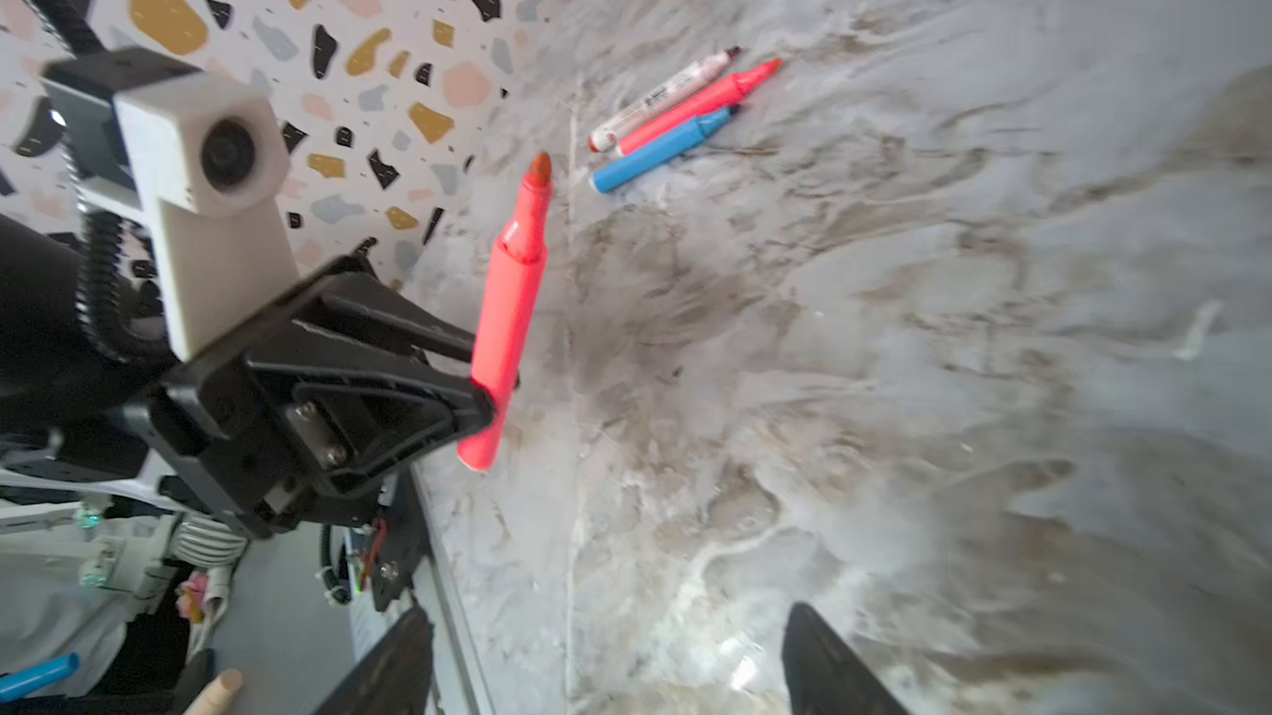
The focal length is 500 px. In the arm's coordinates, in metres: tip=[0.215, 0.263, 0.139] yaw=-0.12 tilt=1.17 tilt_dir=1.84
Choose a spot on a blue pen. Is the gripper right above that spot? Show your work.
Blue pen: pixel (685, 137)
Where the gripper would land: (842, 648)
Error right in the picture ≈ -0.024 m
Error up in the picture ≈ 0.265 m
Picture right, in the arm's axes = (cos(yaw), sin(yaw)) = (cos(-0.12), sin(-0.12)) = (0.993, -0.120)
Picture up, in the arm's axes = (-sin(yaw), cos(yaw)) = (0.120, 0.993)
Move = error right × picture right + error up × picture up = -0.024 × (0.993, -0.120) + 0.265 × (0.120, 0.993) = (0.008, 0.266) m
Goal = tip + move = (0.215, 0.263) + (0.008, 0.266) = (0.223, 0.529) m
Length of the move = √(0.008² + 0.266²) = 0.266 m
Lined up (within 0.02 m)? 0.266 ≥ 0.02, so no
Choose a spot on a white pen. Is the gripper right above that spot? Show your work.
White pen: pixel (704, 69)
Where the gripper would land: (842, 648)
Error right in the picture ≈ -0.003 m
Error up in the picture ≈ 0.307 m
Picture right, in the arm's axes = (cos(yaw), sin(yaw)) = (cos(-0.12), sin(-0.12)) = (0.993, -0.120)
Picture up, in the arm's axes = (-sin(yaw), cos(yaw)) = (0.120, 0.993)
Move = error right × picture right + error up × picture up = -0.003 × (0.993, -0.120) + 0.307 × (0.120, 0.993) = (0.034, 0.305) m
Goal = tip + move = (0.215, 0.263) + (0.034, 0.305) = (0.249, 0.568) m
Length of the move = √(0.034² + 0.305²) = 0.307 m
Lined up (within 0.02 m)? 0.307 ≥ 0.02, so no
